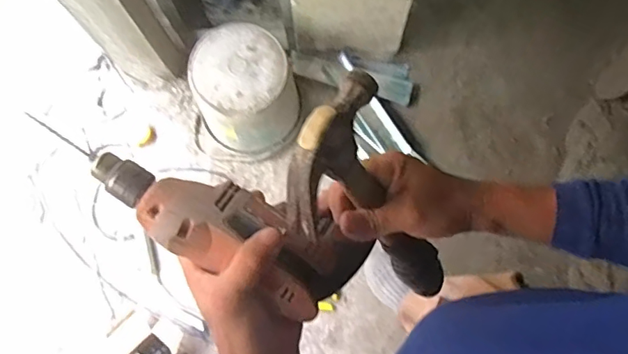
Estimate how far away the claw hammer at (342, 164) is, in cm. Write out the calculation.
Edges: (349, 72), (431, 296)
Physical size parallel to the image plane: about 22.0 cm
Size in pixels = sqrt((431 - 349)^2 + (296 - 72)^2) = 239 px
Focal length: about 510 px
Distance from the camera = focal length * physical size / size in pixels = 510 * 22.0 / 239 = 46.9 cm
